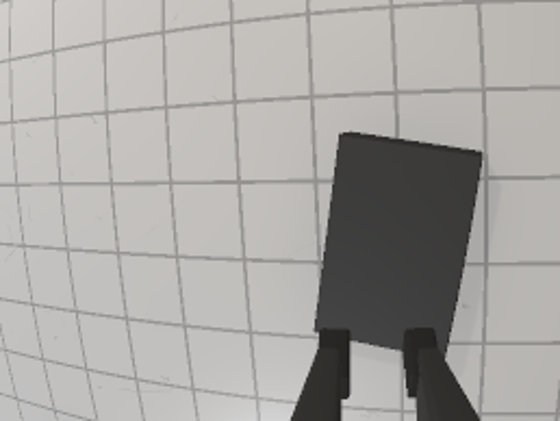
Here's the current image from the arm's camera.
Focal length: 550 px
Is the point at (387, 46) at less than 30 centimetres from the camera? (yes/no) Yes
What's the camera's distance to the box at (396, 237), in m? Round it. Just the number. 0.24
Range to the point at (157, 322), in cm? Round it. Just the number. 33
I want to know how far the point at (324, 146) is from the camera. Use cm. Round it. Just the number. 27
